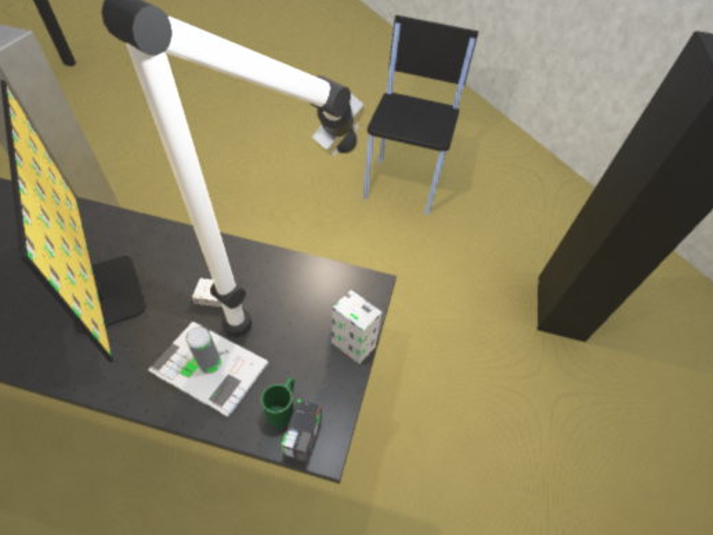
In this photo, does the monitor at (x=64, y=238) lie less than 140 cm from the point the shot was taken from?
yes

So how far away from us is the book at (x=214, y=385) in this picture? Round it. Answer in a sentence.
The camera is 101 cm from the book at (x=214, y=385).

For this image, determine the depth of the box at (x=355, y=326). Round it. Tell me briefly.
97 cm, roughly.

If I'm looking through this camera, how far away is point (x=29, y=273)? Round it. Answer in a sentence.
It's about 120 cm away.

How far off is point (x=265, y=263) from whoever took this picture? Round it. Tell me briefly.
About 128 cm.

